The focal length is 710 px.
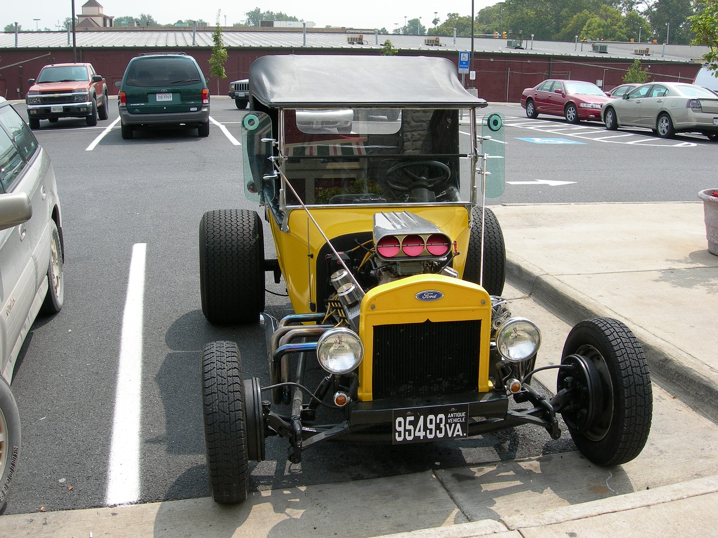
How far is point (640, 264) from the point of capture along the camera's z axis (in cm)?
674

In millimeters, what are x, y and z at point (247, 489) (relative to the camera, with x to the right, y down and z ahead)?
(-523, 1032, 3332)

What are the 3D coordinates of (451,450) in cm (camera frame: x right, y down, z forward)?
(51, 101, 394)

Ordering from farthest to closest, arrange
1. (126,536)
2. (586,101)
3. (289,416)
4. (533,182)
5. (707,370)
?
(586,101)
(533,182)
(707,370)
(289,416)
(126,536)

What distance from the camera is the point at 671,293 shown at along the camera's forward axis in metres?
5.94

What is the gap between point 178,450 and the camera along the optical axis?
3.91 metres

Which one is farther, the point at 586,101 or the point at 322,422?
the point at 586,101

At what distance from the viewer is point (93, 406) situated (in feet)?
14.5

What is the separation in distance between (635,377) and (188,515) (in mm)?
2226

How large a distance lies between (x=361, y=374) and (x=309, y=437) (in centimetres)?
39

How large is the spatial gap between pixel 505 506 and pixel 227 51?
4079cm

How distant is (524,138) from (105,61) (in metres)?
29.1

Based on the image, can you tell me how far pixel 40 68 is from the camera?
38.6 metres

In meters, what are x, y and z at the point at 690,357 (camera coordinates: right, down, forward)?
(2.17, 0.58, 4.65)

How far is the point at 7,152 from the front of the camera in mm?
4820

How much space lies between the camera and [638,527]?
3061 millimetres

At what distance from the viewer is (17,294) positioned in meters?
4.13

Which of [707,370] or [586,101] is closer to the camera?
[707,370]

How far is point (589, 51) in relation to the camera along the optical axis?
1900 inches

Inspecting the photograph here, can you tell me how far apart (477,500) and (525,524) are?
42cm

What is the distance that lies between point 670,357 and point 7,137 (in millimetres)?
4757

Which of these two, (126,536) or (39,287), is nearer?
(126,536)

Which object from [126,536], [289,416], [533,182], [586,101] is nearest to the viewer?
[126,536]
